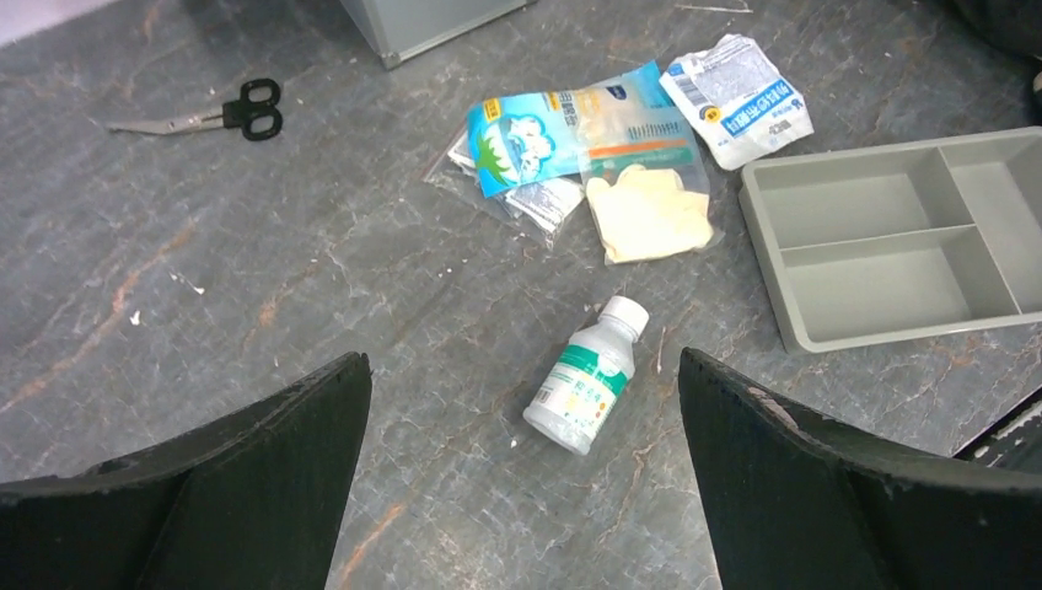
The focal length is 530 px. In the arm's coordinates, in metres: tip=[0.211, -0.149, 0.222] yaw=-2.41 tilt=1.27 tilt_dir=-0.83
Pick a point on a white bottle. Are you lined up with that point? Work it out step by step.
White bottle: pixel (591, 374)
Going straight down, the gripper lands at: (534, 450)
Error right in the picture: about 0.035 m
Error up in the picture: about 0.039 m
Picture right, in the arm's axes = (cos(yaw), sin(yaw)) = (cos(-2.41), sin(-2.41)) = (-0.744, -0.668)
Picture up, in the arm's axes = (-sin(yaw), cos(yaw)) = (0.668, -0.744)
Move = error right * picture right + error up * picture up = 0.035 * (-0.744, -0.668) + 0.039 * (0.668, -0.744) = (0.000, -0.052) m
Goal = tip + move = (0.211, -0.149) + (0.000, -0.052) = (0.211, -0.201) m
Distance to move = sqrt(0.000^2 + (-0.052)^2) = 0.052 m
Lined up (within 0.02 m)? 0.052 >= 0.02, so no
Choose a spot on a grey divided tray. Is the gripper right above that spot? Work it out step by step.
Grey divided tray: pixel (895, 228)
Going straight down, the gripper lands at: (534, 450)
Error right in the picture: about 0.275 m
Error up in the picture: about 0.158 m
Picture right, in the arm's axes = (cos(yaw), sin(yaw)) = (cos(-2.41), sin(-2.41)) = (-0.744, -0.668)
Picture up, in the arm's axes = (-sin(yaw), cos(yaw)) = (0.668, -0.744)
Move = error right * picture right + error up * picture up = 0.275 * (-0.744, -0.668) + 0.158 * (0.668, -0.744) = (-0.099, -0.301) m
Goal = tip + move = (0.211, -0.149) + (-0.099, -0.301) = (0.112, -0.450) m
Distance to move = sqrt((-0.099)^2 + (-0.301)^2) = 0.317 m
Lined up (within 0.02 m)? 0.317 >= 0.02, so no
